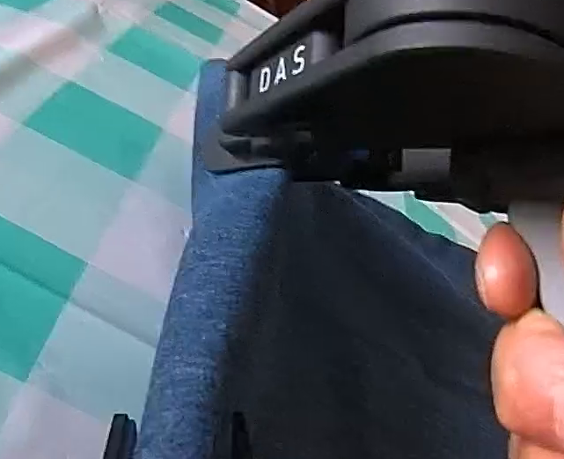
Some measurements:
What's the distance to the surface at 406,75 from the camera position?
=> Approximately 7.8 centimetres.
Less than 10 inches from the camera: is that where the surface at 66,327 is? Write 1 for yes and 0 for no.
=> 1
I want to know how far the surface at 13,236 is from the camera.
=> Depth: 16.6 centimetres.
